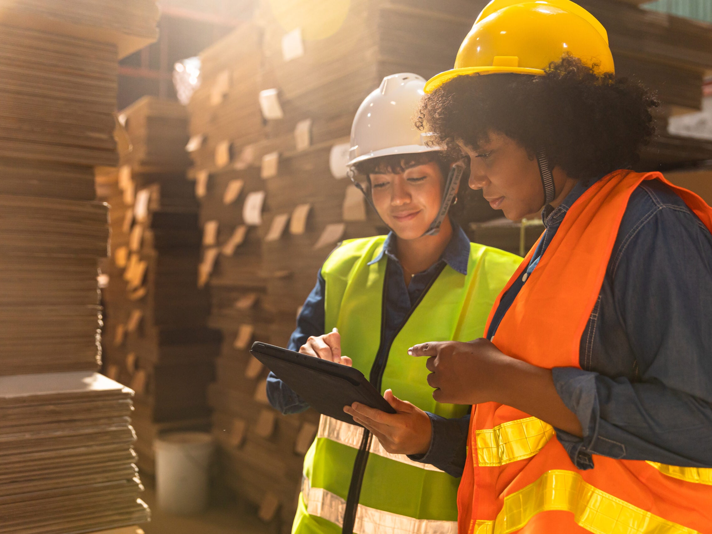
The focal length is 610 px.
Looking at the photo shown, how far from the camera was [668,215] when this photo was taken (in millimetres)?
1086

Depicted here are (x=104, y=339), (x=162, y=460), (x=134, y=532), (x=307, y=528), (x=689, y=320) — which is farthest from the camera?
(x=104, y=339)

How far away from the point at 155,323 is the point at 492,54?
493cm

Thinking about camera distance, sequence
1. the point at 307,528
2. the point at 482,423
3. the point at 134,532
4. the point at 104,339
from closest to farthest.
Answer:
the point at 482,423, the point at 307,528, the point at 134,532, the point at 104,339

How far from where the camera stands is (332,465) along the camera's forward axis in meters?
1.92

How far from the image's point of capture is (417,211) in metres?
2.03

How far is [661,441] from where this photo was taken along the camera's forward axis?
40.1 inches

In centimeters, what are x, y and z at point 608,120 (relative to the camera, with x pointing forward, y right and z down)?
(128, 53, -31)

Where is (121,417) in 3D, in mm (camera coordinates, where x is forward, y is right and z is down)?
(2407, -909, 584)

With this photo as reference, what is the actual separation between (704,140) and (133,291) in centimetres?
506

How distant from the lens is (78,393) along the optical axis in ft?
7.57

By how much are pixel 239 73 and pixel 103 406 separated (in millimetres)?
3411

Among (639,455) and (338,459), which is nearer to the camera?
(639,455)

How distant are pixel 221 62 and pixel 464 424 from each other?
14.8 feet

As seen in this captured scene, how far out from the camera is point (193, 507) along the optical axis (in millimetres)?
5094

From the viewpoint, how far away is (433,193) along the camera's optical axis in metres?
2.05

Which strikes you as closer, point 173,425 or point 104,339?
point 173,425

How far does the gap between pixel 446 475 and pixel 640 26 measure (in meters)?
3.15

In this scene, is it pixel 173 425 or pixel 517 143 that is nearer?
pixel 517 143

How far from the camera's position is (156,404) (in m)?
5.61

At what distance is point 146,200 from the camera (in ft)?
19.5

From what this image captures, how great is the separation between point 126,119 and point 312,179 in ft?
10.6

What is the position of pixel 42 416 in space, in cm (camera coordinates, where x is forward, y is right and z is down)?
(226, -113, 54)
